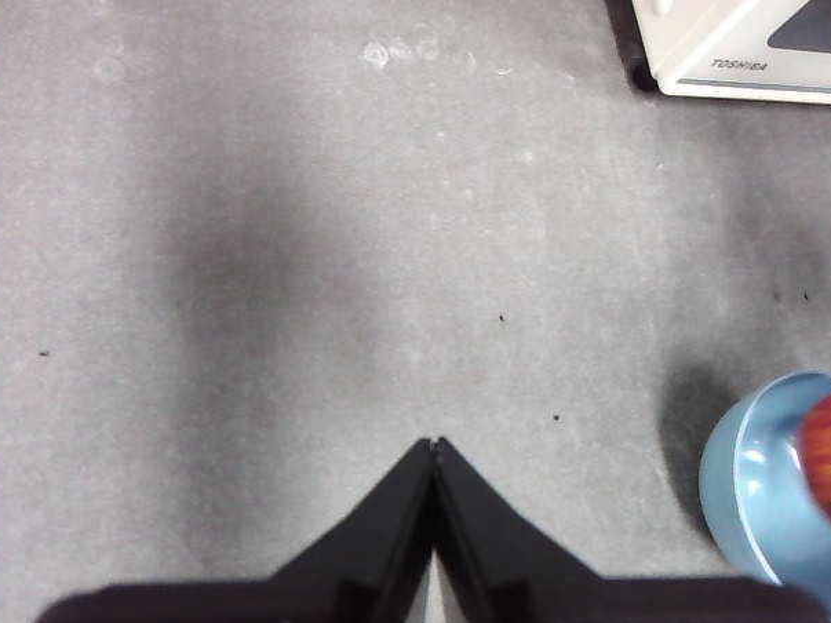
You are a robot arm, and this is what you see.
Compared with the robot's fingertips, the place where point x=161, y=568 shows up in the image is lower.
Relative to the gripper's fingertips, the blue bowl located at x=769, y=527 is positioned 18.5 cm right, 14.9 cm down and 17.0 cm forward.
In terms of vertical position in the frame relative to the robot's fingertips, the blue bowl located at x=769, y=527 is further down.
